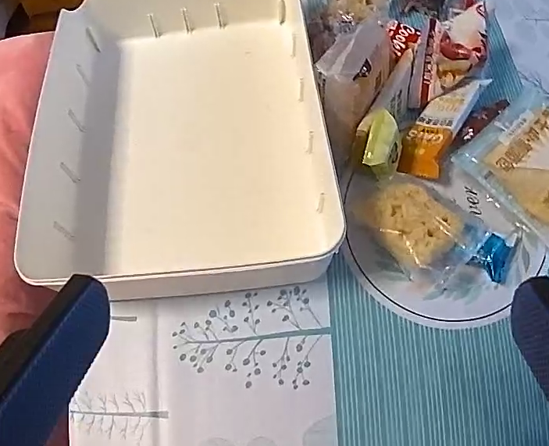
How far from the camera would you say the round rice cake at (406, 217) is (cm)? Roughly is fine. 38 centimeters
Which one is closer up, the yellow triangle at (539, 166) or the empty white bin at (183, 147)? the yellow triangle
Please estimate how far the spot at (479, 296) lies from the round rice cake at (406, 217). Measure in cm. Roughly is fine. 10 centimeters
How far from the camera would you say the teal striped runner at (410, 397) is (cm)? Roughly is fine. 36 centimeters
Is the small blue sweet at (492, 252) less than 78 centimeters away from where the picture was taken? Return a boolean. true
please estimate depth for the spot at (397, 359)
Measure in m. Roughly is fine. 0.37 meters
